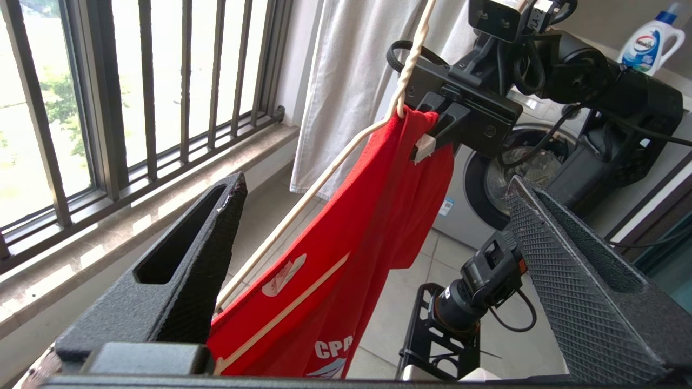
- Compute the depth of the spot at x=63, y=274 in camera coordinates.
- 794 mm.
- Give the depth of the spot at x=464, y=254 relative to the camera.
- 1686 mm.
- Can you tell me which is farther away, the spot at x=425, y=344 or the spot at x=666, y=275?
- The spot at x=666, y=275.
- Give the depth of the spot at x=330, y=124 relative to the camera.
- 1002 mm.
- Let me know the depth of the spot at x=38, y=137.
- 693 mm.
